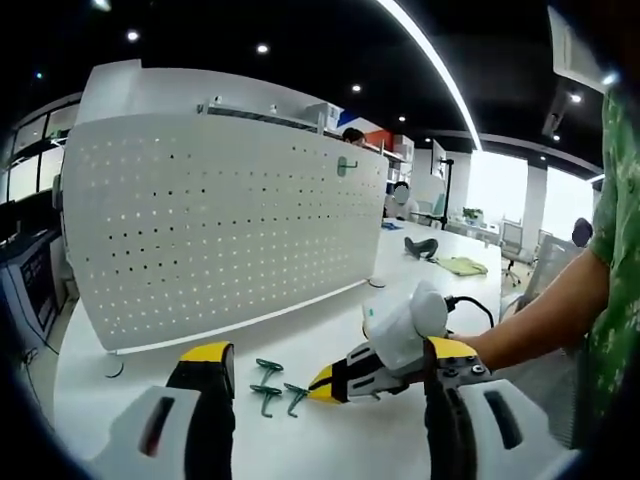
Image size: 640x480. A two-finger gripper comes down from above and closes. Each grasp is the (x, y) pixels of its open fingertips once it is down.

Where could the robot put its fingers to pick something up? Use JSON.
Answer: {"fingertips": [[242, 365], [297, 372]]}

